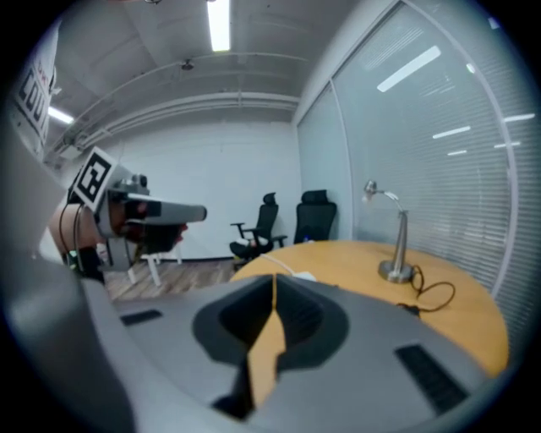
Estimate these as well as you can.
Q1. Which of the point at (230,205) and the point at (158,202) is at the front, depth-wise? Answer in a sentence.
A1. The nearer to the camera, of the point at (230,205) and the point at (158,202), is the point at (158,202).

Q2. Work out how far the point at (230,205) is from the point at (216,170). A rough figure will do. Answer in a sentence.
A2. Between the point at (230,205) and the point at (216,170), the distance is 0.7 metres.

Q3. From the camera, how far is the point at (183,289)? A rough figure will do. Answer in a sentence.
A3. From the viewpoint of this photo, the point at (183,289) is 1.3 metres away.

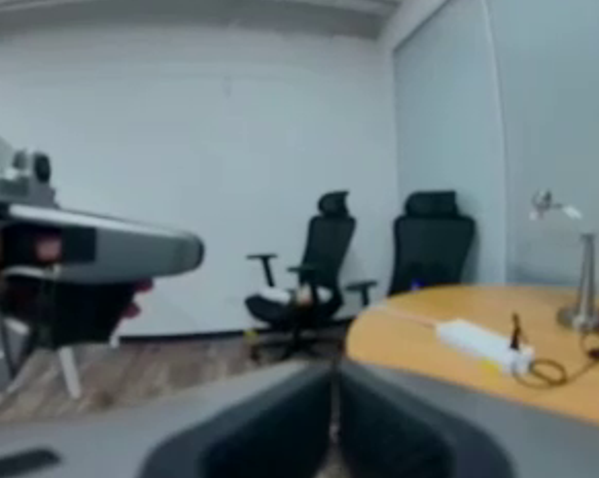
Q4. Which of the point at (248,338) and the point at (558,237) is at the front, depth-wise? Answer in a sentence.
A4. The nearer to the camera, of the point at (248,338) and the point at (558,237), is the point at (558,237).

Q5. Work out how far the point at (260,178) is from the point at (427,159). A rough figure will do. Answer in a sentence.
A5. Between the point at (260,178) and the point at (427,159), the distance is 1.3 metres.

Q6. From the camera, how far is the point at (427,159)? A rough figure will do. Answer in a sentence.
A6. From the viewpoint of this photo, the point at (427,159) is 2.0 metres away.

